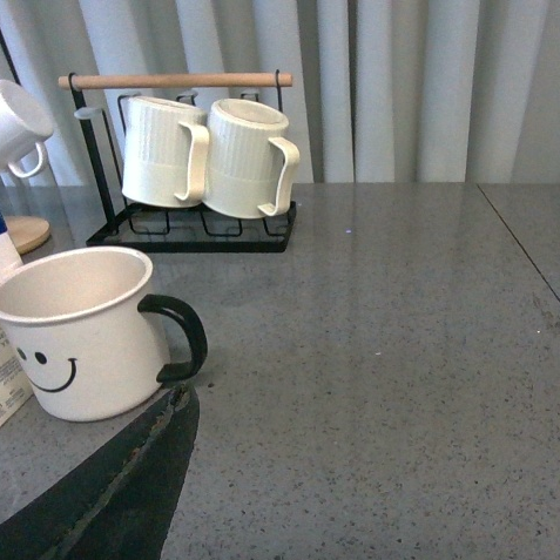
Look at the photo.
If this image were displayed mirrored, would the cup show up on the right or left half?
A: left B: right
B

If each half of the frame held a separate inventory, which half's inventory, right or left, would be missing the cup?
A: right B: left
A

